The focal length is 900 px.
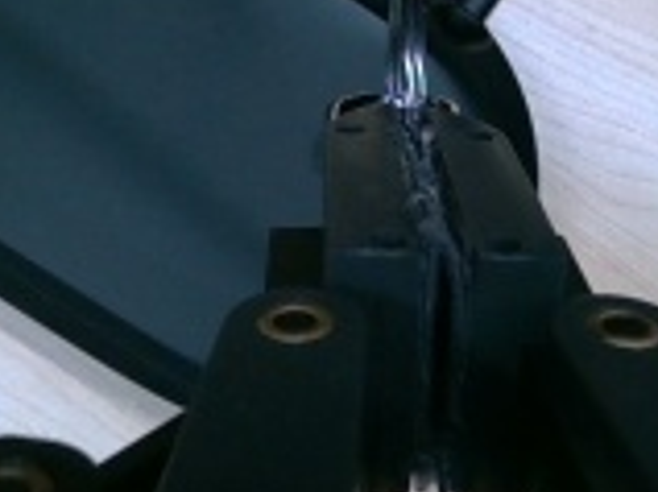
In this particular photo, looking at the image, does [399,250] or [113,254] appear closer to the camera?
[399,250]

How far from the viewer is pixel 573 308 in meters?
0.079

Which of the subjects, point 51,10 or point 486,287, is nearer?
point 486,287

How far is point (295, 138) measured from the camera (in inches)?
11.84

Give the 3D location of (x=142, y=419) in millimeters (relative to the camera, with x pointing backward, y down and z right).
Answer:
(-299, 56, -60)

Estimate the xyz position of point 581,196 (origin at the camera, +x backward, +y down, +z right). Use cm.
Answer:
(-30.5, -1.7, 8.6)

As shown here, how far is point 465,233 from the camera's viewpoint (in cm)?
8.4

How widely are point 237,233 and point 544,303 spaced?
223mm

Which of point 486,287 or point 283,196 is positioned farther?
point 283,196

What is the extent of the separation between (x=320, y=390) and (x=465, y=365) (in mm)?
19

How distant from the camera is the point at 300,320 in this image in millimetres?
79

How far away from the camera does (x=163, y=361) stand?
11.71 inches

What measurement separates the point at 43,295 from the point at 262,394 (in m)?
0.247

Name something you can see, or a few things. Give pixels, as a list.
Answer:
- small silver metal ring [403,51]

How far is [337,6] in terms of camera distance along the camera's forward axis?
0.301m

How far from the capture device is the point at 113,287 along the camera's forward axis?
0.298m

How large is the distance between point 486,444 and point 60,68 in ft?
0.827

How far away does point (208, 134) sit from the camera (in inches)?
11.80
